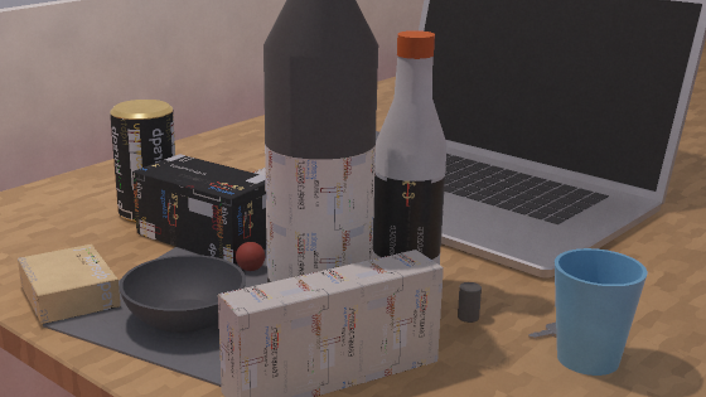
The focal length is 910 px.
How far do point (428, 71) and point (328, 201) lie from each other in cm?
14.1

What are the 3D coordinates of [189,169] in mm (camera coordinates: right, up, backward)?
(-166, 30, -918)

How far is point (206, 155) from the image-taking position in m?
1.186

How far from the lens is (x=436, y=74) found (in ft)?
3.919

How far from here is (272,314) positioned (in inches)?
24.59

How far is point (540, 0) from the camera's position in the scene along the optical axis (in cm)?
110.0

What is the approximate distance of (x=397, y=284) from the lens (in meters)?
0.673

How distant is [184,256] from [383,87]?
794 mm

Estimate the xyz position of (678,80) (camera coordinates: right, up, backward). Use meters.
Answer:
(0.345, 0.126, -1.003)

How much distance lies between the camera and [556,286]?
0.706m

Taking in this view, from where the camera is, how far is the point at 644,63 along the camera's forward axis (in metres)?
1.025

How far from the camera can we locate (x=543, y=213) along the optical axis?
3.203ft

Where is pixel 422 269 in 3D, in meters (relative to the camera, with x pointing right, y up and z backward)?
(0.052, -0.053, -0.686)

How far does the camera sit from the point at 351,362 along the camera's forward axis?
0.675 meters

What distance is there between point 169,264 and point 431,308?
0.246 m
